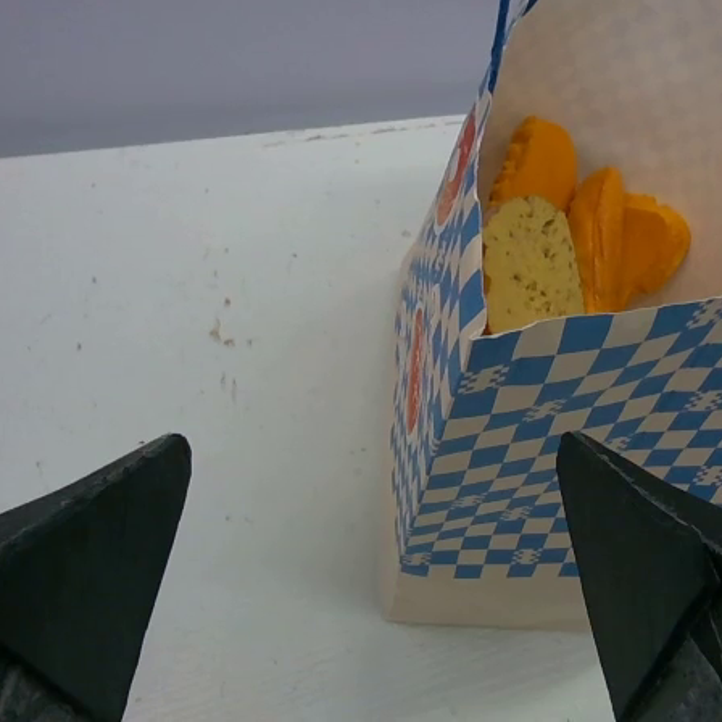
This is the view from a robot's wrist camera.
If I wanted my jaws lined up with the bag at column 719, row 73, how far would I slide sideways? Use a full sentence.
Centering the tool tip on the bag at column 719, row 73 calls for a sideways translation of 193 millimeters right.
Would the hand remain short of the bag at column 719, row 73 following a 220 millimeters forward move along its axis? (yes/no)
Yes
